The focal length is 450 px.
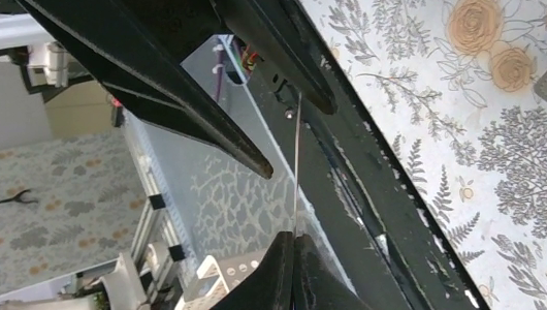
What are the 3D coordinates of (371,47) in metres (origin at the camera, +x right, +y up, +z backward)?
(0.081, 0.089, -0.371)

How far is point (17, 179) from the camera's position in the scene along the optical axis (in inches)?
85.47

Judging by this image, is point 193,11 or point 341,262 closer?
point 193,11

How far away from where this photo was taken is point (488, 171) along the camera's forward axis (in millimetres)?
299

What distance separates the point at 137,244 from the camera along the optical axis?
96.5 centimetres

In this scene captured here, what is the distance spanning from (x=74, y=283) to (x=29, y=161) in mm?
646

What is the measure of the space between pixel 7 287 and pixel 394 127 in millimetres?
2063

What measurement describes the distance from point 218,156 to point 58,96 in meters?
2.008

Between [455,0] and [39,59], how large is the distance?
133.8 centimetres

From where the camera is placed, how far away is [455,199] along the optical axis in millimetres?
324

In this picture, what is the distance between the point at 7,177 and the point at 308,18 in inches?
85.19

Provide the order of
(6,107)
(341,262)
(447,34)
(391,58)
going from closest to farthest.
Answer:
(447,34) → (391,58) → (341,262) → (6,107)

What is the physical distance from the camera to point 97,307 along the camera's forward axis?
3.209ft

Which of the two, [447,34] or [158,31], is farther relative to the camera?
[447,34]

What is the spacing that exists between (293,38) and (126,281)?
3.110 ft

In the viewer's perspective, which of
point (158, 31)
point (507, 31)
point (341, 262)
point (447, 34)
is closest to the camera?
point (158, 31)

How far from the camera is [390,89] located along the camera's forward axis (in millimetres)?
361

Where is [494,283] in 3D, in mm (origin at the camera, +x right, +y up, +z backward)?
(159, -92, -306)

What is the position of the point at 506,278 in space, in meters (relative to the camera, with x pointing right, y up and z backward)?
(0.163, -0.086, -0.298)

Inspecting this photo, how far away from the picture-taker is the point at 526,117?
27.3 centimetres

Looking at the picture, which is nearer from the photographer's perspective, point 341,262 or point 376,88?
point 376,88

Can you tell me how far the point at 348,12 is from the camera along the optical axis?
1.268ft

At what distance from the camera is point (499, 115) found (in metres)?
0.288
